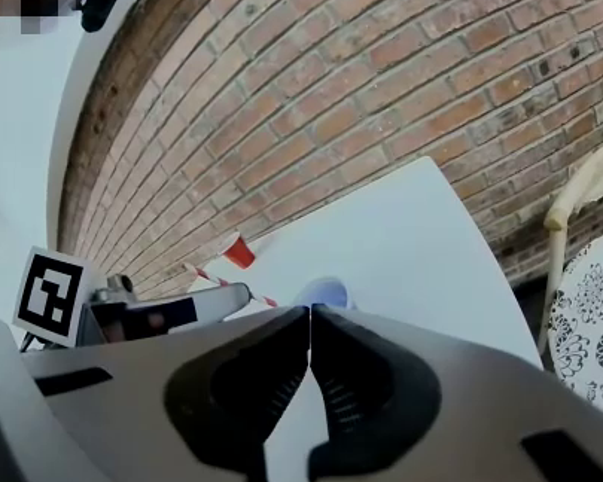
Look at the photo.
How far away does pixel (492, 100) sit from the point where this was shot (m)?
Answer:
~0.320 m.
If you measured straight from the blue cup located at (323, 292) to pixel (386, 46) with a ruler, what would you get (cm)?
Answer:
~44.5 cm.
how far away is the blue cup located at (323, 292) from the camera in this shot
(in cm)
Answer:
~23.4 cm.
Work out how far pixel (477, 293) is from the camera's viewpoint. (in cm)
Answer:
~19.5 cm.
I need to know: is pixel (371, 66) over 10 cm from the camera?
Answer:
Yep.
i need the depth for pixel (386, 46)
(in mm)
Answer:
~308 mm.
